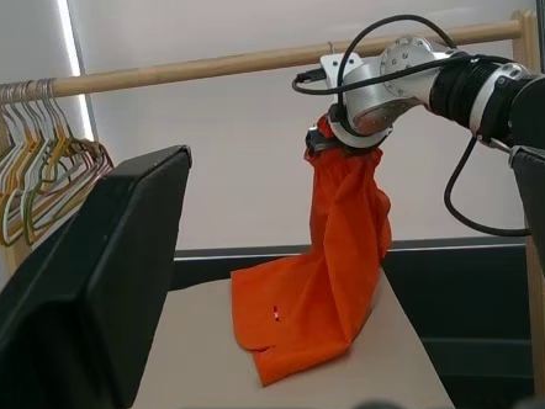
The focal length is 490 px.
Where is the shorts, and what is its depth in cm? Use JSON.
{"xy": [323, 259], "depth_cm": 56.9}
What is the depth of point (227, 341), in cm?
54.7
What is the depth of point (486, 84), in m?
0.372
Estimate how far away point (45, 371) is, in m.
0.062
